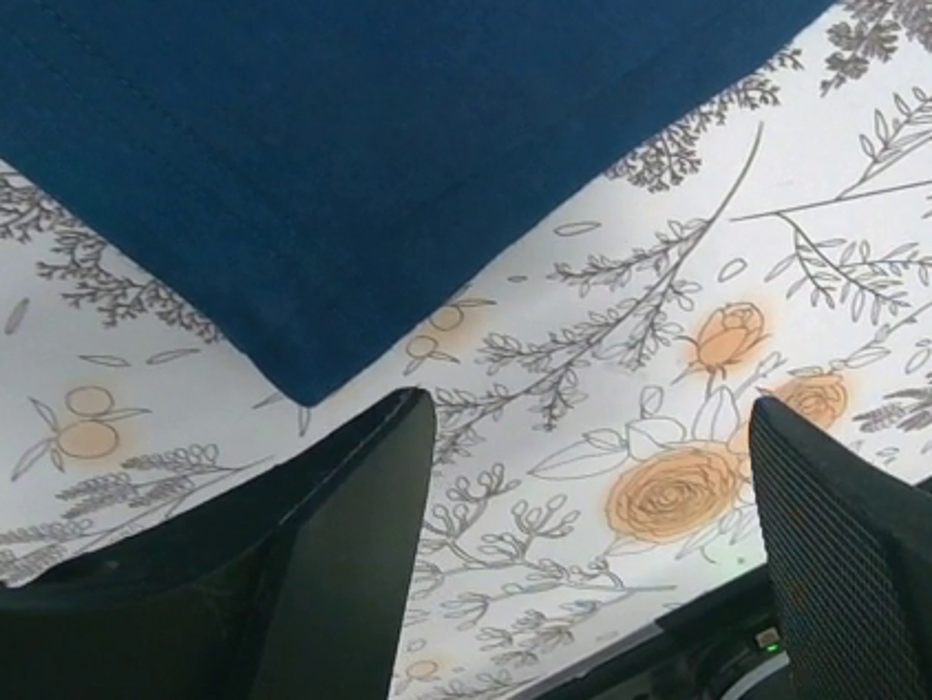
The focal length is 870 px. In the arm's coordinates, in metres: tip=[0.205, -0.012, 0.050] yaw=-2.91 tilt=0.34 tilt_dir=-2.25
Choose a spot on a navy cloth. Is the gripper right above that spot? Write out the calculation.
Navy cloth: pixel (312, 27)
Where the gripper would land: (534, 276)
Gap right in the image ~ -0.034 m
Gap up in the image ~ 0.057 m
Image right, in the arm's axes = (cos(yaw), sin(yaw)) = (cos(-2.91), sin(-2.91)) = (-0.973, -0.230)
Image up, in the arm's axes = (-sin(yaw), cos(yaw)) = (0.230, -0.973)
Move = gap right * image right + gap up * image up = -0.034 * (-0.973, -0.230) + 0.057 * (0.230, -0.973) = (0.046, -0.048) m
Target = tip + move = (0.205, -0.012) + (0.046, -0.048) = (0.251, -0.060) m
Length of the move = sqrt(0.046**2 + (-0.048)**2) = 0.066 m
Lined up (within 0.02 m)? 0.066 >= 0.02, so no
